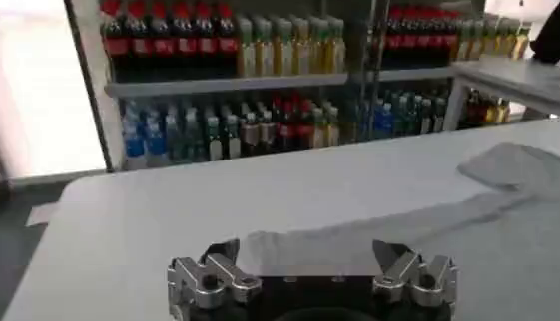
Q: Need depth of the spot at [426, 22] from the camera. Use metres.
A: 1.375 m.
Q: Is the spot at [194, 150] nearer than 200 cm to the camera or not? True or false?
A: True.
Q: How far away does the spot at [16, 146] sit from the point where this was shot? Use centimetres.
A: 168.6 cm.
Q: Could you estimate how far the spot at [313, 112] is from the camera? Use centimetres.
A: 137.4 cm.
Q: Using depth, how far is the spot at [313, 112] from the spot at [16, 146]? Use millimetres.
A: 1510 mm.
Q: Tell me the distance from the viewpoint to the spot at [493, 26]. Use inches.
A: 58.2 in.
